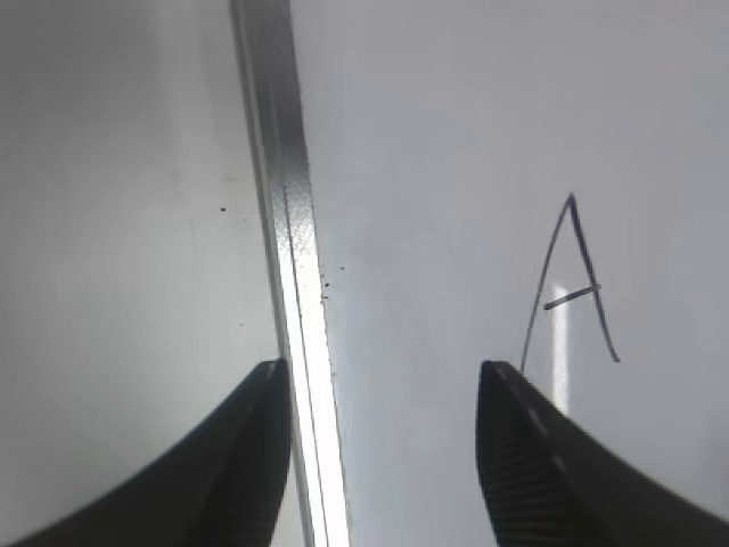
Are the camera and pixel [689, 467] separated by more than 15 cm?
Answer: yes
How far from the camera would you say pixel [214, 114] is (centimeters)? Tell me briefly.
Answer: Close to 20.4 cm.
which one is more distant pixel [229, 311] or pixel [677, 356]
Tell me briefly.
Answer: Pixel [677, 356] is the more distant one.
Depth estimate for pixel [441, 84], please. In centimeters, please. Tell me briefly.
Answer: Roughly 22.1 cm.
